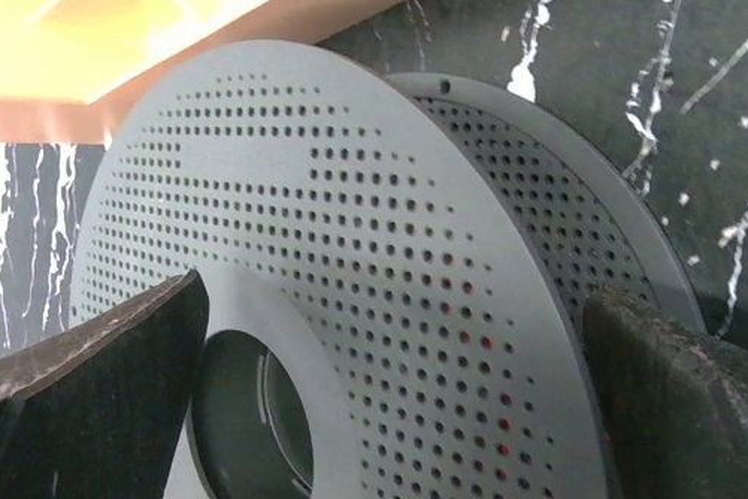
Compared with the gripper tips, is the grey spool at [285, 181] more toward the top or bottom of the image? The grey spool at [285, 181] is nearer the top of the image than the gripper tips.
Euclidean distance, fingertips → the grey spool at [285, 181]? The fingertips are 35mm from the grey spool at [285, 181].
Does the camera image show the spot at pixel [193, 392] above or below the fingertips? The spot at pixel [193, 392] appears below the fingertips in the camera image.
